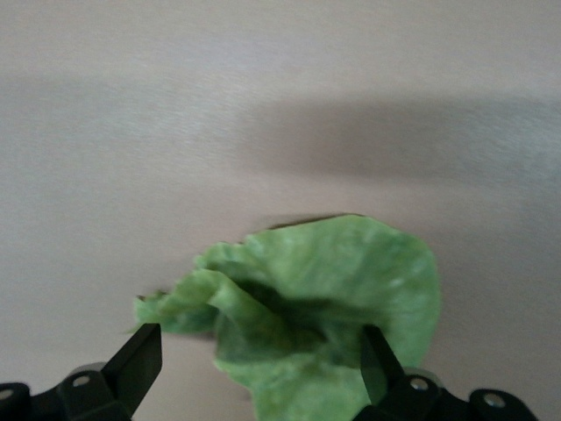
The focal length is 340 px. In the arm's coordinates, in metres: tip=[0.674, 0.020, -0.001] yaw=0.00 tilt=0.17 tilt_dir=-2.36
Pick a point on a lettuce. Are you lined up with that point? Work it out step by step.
Lettuce: pixel (287, 297)
Going straight down, the gripper lands at: (261, 342)
Gap right in the picture ≈ 0.013 m
Gap up in the picture ≈ 0.026 m
Picture right, in the arm's axes = (cos(yaw), sin(yaw)) = (cos(0.00), sin(0.00)) = (1.000, 0.000)
Picture up, in the arm's axes = (-sin(yaw), cos(yaw)) = (0.000, 1.000)
Move = gap right × picture right + gap up × picture up = 0.013 × (1.000, 0.000) + 0.026 × (0.000, 1.000) = (0.013, 0.026) m
Goal = tip + move = (0.674, 0.020) + (0.013, 0.026) = (0.687, 0.046) m
Distance to move = √(0.013² + 0.026²) = 0.029 m
Lined up (within 0.02 m)? 0.029 ≥ 0.02, so no
